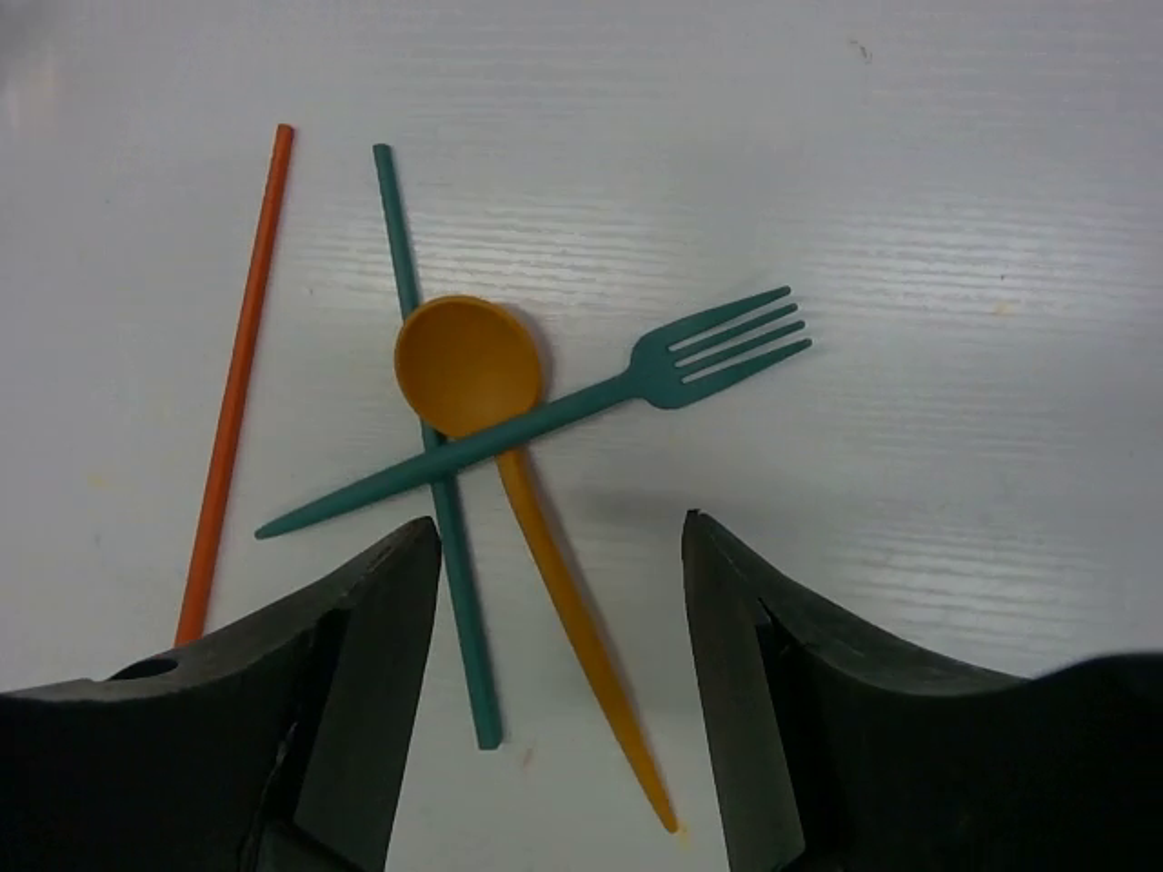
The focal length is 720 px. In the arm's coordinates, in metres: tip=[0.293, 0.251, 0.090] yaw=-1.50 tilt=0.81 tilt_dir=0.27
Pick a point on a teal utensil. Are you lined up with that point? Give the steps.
Teal utensil: at (660, 376)
Going straight down, the gripper lands at: (613, 489)
Gap right in the image ~ 0.014 m
Gap up in the image ~ 0.033 m
Image right, in the arm's axes = (cos(yaw), sin(yaw)) = (cos(-1.50), sin(-1.50)) = (0.071, -0.997)
Image up, in the arm's axes = (-sin(yaw), cos(yaw)) = (0.997, 0.071)
Move = gap right * image right + gap up * image up = 0.014 * (0.071, -0.997) + 0.033 * (0.997, 0.071) = (0.034, -0.012) m
Target = tip + move = (0.293, 0.251) + (0.034, -0.012) = (0.327, 0.239) m
Length of the move = sqrt(0.034**2 + (-0.012)**2) = 0.036 m
Lined up (within 0.02 m)? 0.036 >= 0.02, so no
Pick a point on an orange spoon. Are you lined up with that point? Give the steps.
Orange spoon: at (466, 355)
Going straight down, the gripper lands at: (613, 489)
Gap right in the image ~ -0.039 m
Gap up in the image ~ 0.040 m
Image right, in the arm's axes = (cos(yaw), sin(yaw)) = (cos(-1.50), sin(-1.50)) = (0.071, -0.997)
Image up, in the arm's axes = (-sin(yaw), cos(yaw)) = (0.997, 0.071)
Move = gap right * image right + gap up * image up = -0.039 * (0.071, -0.997) + 0.040 * (0.997, 0.071) = (0.037, 0.042) m
Target = tip + move = (0.293, 0.251) + (0.037, 0.042) = (0.330, 0.293) m
Length of the move = sqrt(0.037**2 + 0.042**2) = 0.056 m
Lined up (within 0.02 m)? 0.056 >= 0.02, so no
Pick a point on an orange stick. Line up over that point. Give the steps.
Orange stick: at (200, 580)
Going straight down, the gripper lands at: (613, 489)
Gap right in the image ~ -0.141 m
Gap up in the image ~ -0.033 m
Image right, in the arm's axes = (cos(yaw), sin(yaw)) = (cos(-1.50), sin(-1.50)) = (0.071, -0.997)
Image up, in the arm's axes = (-sin(yaw), cos(yaw)) = (0.997, 0.071)
Move = gap right * image right + gap up * image up = -0.141 * (0.071, -0.997) + (-0.033) * (0.997, 0.071) = (-0.043, 0.138) m
Target = tip + move = (0.293, 0.251) + (-0.043, 0.138) = (0.250, 0.389) m
Length of the move = sqrt((-0.043)**2 + 0.138**2) = 0.145 m
Lined up before the move (within 0.02 m)? 0.145 >= 0.02, so no
